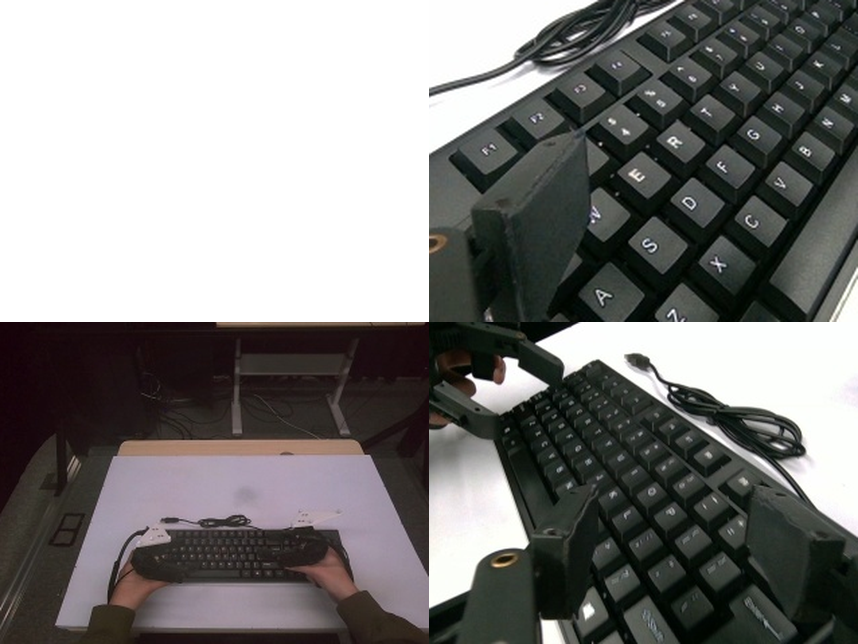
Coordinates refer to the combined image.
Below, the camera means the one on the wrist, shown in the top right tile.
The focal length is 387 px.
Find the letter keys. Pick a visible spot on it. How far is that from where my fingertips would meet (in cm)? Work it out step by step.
Where the fingertips would meet: pixel (729, 151), depth: about 11.2 cm
Letter keys: pixel (725, 168), depth: about 13.3 cm
Ahead = object depth - fingertip depth = 13.3 - 11.2 = 2.1 cm
Right of the fingertips: about 0.1 cm
Down from the fingertips: about 0.7 cm
Distance = sqrt(ahead^2 + right^2 + down^2) = sqrt(2.1^2 + 0.1^2 + 0.7^2) = 2.2 cm
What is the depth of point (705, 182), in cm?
13.4
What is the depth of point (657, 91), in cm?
14.8
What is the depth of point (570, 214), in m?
0.081
